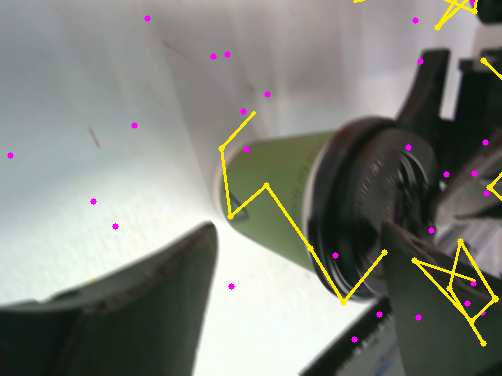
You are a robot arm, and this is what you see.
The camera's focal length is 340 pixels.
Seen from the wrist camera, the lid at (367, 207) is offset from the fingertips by 3cm to the right.
